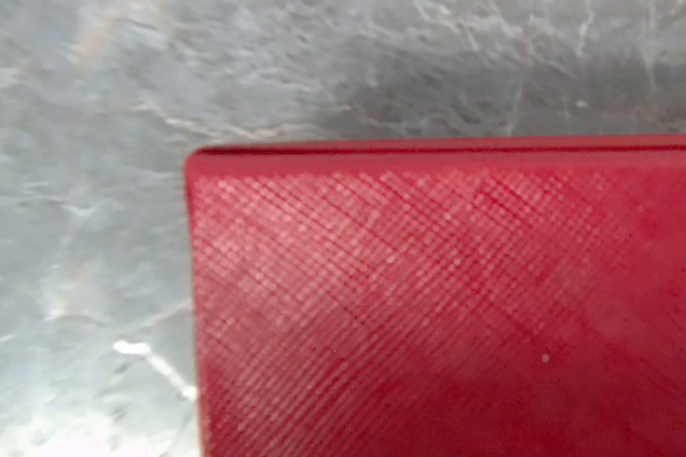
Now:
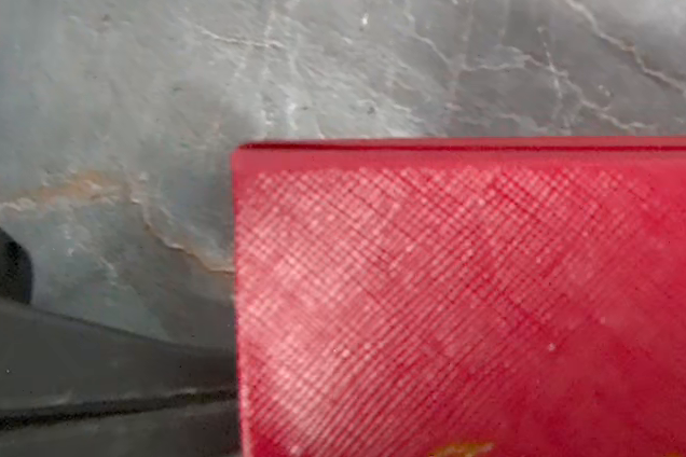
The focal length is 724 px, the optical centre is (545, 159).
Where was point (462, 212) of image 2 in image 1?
moved
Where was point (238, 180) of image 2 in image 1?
moved
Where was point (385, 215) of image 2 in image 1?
moved
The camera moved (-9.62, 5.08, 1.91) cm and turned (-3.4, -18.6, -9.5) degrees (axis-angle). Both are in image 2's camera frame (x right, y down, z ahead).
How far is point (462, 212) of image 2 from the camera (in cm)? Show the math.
Same point in image 1: it moved, so can't triangulate
Depth by eye ≈ 9.1 cm
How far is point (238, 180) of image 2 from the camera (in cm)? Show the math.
Same point in image 1: it moved, so can't triangulate
Depth by eye ≈ 9.4 cm
